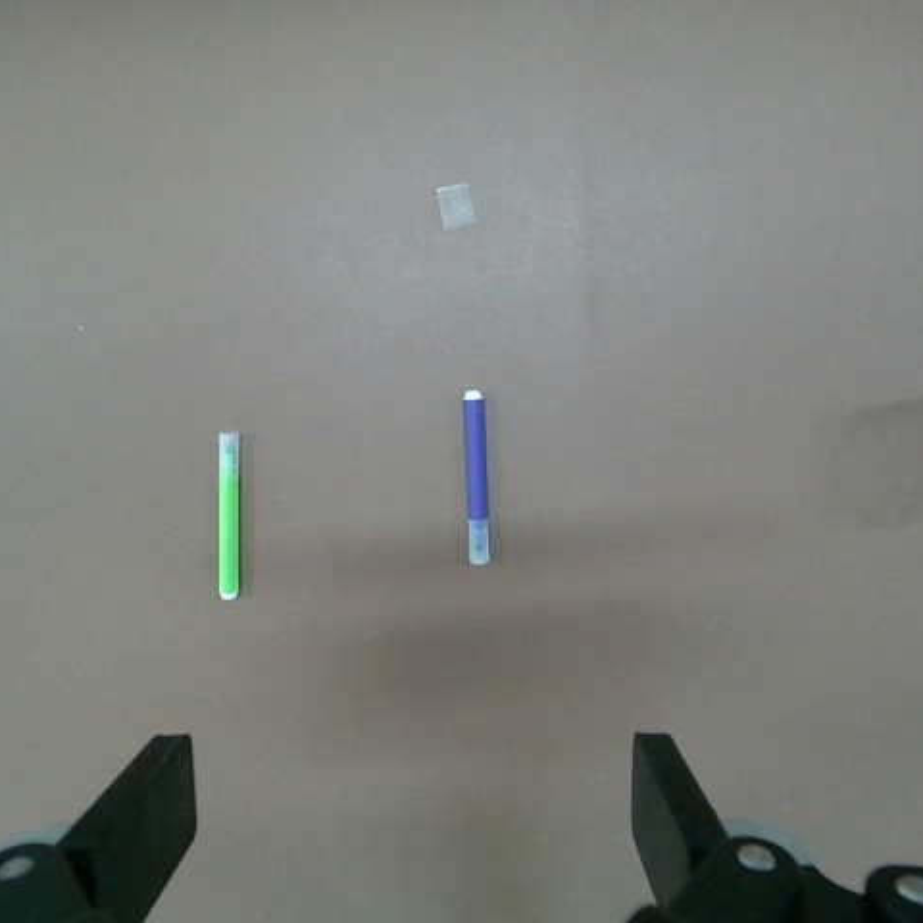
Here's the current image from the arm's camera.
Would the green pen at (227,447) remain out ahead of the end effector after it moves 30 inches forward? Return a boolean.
False

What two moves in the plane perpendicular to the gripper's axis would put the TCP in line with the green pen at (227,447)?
Left by 6.7 inches, then up by 1.7 inches

